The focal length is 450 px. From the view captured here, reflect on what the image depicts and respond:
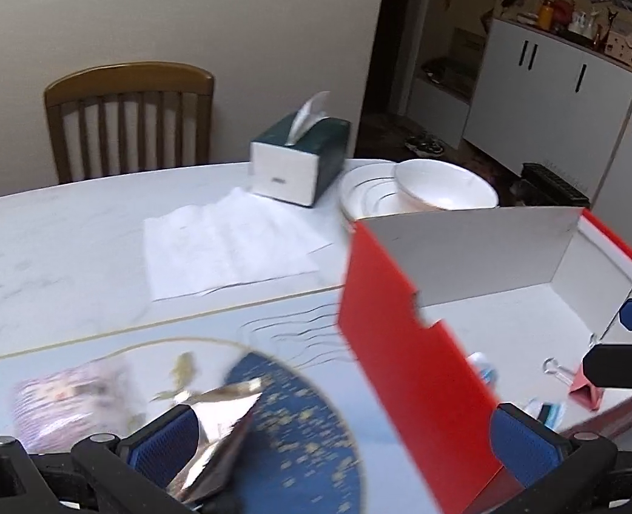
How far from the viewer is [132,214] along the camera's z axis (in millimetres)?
509

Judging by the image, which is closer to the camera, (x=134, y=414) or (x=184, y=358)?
(x=134, y=414)

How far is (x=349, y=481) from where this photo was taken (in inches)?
10.94

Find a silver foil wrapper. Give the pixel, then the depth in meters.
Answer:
(214,442), 0.235 meters

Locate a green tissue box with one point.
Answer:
[302, 157]

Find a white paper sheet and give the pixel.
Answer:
(229, 248)

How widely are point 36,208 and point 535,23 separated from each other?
2544 millimetres

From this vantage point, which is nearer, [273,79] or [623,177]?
[273,79]

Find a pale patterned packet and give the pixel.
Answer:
(65, 406)

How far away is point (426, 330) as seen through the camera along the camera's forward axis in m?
0.265

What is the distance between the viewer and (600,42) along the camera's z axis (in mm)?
1768

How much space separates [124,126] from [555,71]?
6.341 ft

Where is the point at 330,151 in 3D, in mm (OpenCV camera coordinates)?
(18, -134, 569)

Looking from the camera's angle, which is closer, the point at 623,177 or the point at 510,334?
the point at 510,334

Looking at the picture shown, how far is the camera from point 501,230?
40.6cm

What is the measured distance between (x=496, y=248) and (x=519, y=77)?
2.134 metres

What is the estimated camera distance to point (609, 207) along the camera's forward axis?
1738mm

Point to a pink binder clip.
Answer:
(584,391)

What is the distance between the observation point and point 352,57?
1.272 m

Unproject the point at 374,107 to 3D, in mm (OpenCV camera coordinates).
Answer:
(411, -1097, 3175)

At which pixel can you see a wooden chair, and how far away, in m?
(132, 121), 1.116 m

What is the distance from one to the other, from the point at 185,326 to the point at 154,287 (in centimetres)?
6.2

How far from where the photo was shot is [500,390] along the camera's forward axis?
13.86 inches
